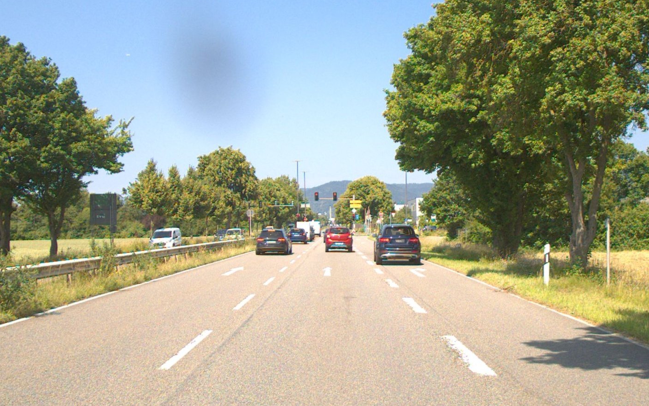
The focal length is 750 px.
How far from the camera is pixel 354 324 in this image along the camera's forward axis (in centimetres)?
1175

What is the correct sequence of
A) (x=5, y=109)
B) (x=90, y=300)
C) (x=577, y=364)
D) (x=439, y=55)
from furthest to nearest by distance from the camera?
(x=5, y=109) > (x=439, y=55) > (x=90, y=300) > (x=577, y=364)

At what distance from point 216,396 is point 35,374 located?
2440 mm

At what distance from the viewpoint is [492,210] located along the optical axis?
33.3m

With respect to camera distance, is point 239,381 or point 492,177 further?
point 492,177

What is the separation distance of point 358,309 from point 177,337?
446 cm

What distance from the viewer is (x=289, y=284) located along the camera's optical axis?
20112 millimetres

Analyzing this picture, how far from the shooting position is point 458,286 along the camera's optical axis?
19413 mm

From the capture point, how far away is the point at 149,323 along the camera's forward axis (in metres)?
12.0

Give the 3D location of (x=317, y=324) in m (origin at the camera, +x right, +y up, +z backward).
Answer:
(-0.11, -1.83, -11.75)

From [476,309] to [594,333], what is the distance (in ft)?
11.3

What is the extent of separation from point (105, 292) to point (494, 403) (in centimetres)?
1267

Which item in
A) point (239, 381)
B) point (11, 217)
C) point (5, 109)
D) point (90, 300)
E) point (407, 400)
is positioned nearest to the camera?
point (407, 400)

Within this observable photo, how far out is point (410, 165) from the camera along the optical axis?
35153mm

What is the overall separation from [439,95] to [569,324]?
1897cm

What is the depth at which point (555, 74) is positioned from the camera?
17774mm

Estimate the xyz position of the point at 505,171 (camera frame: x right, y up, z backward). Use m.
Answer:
(7.91, 1.30, -32.44)

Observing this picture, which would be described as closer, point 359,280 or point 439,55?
point 439,55

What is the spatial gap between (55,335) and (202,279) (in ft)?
36.1

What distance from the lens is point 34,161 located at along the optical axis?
45.4 metres

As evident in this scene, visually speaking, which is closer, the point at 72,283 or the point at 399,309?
the point at 399,309

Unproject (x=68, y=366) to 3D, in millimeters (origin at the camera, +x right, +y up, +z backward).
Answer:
(-2855, -1739, -8377)

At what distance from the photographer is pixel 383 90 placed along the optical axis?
35.4m
